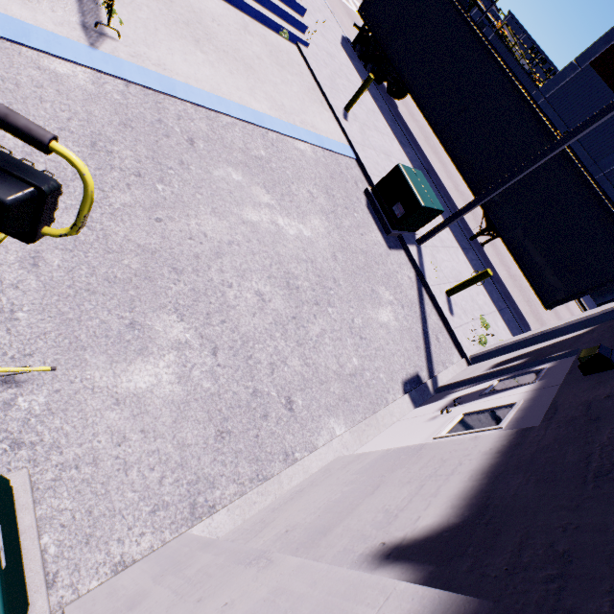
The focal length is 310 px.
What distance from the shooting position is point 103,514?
2.63 metres

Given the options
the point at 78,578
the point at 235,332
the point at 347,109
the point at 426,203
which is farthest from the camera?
the point at 347,109

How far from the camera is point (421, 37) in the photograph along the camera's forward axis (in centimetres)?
1222

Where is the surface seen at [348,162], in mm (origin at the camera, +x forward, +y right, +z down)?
(8852, 1203, -4163)

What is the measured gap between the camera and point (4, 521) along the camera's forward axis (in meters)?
1.58

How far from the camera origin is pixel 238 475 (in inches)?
134

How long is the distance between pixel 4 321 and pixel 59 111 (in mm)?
3057

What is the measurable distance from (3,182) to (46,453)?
2.68 meters

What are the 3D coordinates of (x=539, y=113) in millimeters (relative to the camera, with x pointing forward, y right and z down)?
(9898, 7501, -6233)

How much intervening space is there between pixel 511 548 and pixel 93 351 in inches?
141

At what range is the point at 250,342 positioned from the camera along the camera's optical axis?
4.25 m

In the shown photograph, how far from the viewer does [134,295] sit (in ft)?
11.8

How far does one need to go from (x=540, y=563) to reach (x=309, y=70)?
1254 cm

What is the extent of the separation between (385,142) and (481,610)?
12.6m

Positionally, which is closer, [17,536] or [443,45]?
[17,536]

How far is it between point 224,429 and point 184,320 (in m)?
1.40

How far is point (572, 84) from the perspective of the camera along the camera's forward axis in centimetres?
2450

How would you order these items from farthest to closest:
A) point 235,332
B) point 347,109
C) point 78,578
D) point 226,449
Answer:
point 347,109 > point 235,332 > point 226,449 > point 78,578

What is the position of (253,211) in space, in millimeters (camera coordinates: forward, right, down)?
(5488, -952, -1707)

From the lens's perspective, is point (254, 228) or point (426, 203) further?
point (426, 203)

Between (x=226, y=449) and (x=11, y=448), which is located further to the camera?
(x=226, y=449)

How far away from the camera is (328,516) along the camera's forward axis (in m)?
2.45

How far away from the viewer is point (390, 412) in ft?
17.1
